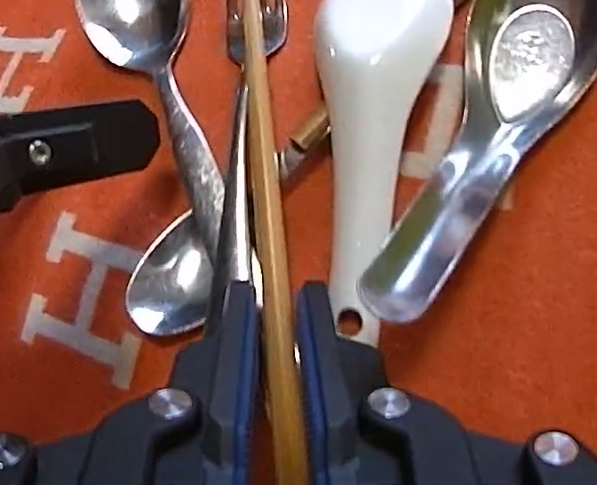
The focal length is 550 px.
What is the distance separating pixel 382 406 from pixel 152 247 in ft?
0.289

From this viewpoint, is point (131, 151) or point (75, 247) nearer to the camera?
point (131, 151)

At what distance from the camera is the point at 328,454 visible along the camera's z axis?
0.259 ft

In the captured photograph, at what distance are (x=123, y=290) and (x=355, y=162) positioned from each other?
78 mm

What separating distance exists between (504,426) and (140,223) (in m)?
0.115

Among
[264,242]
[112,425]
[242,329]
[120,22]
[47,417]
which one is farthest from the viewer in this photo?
[120,22]

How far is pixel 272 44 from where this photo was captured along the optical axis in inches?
6.29

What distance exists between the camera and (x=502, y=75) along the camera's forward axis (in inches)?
5.28

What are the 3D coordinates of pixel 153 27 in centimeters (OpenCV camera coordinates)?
(-5.0, -7.2, 17.0)

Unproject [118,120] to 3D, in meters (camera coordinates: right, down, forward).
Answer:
(-0.044, -0.029, 0.126)

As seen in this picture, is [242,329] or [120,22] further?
[120,22]

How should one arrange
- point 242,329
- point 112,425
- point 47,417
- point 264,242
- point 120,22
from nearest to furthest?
point 112,425
point 242,329
point 264,242
point 47,417
point 120,22

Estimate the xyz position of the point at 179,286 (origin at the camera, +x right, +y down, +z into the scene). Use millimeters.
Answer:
(-32, 12, 144)

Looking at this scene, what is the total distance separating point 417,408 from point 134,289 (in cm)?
9.0

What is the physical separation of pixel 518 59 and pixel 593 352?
7.9 centimetres

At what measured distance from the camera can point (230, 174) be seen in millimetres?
136

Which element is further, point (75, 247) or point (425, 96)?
point (75, 247)

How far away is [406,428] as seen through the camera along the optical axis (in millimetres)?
79

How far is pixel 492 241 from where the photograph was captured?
12.9 cm

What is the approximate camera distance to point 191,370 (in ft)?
0.318

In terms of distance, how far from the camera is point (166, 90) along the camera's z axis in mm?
162

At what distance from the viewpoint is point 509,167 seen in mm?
119

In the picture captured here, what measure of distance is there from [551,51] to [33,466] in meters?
0.151
